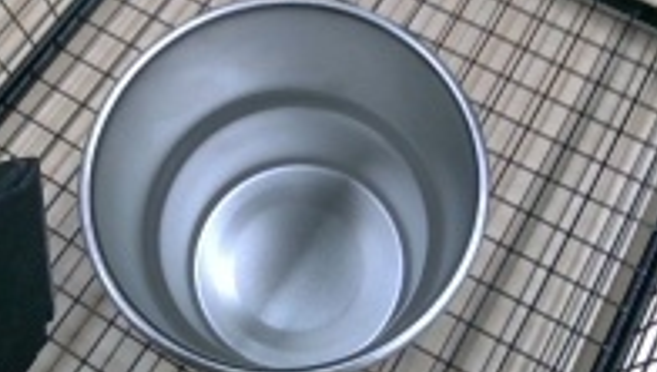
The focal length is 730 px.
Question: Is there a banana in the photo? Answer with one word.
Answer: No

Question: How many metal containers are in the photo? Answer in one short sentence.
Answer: There is one metal container.

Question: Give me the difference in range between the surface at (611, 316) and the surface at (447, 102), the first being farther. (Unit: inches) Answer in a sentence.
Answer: The surface at (611, 316) is more remote from the camera than the surface at (447, 102) by 2.9 inches.

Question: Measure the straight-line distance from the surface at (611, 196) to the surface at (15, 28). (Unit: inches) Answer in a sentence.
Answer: The actual distance between the surface at (611, 196) and the surface at (15, 28) is close to 8.3 inches.

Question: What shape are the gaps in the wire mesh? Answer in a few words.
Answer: Roughly square

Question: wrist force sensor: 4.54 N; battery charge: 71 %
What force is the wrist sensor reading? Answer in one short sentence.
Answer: The wrist force sensor reads 4.54 N.

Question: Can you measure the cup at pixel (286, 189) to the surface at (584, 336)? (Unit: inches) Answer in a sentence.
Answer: Measured in 3D, the distance from the cup at pixel (286, 189) to the surface at (584, 336) is 3.9 inches.

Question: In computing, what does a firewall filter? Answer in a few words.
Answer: Network traffic

